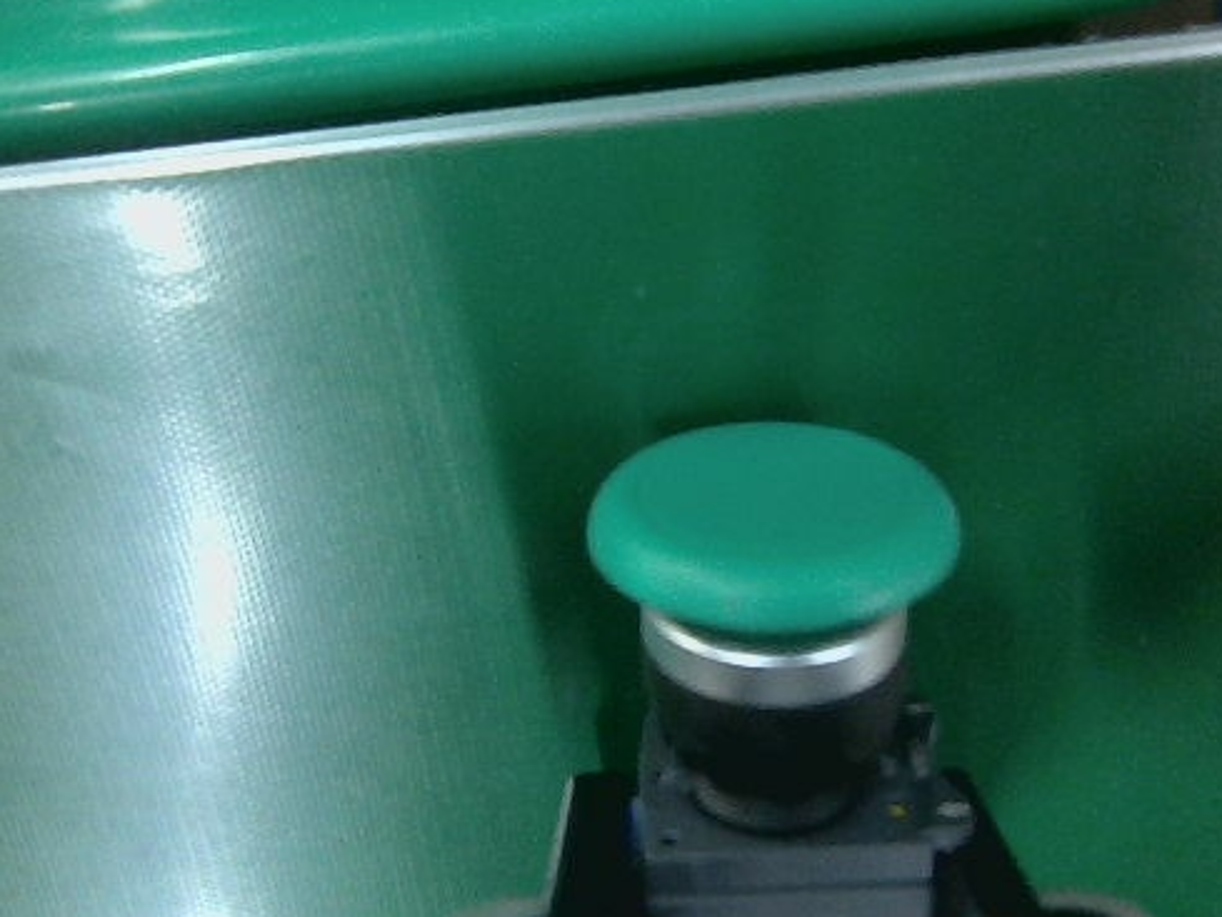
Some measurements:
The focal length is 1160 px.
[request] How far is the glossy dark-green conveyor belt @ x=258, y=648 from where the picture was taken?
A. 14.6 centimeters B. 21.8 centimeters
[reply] A
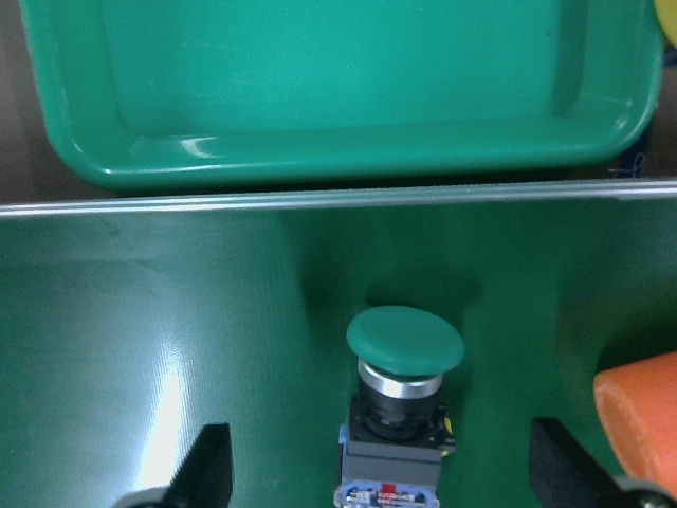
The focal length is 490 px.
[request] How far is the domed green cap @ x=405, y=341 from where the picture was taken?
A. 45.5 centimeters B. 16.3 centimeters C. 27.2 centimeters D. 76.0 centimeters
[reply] B
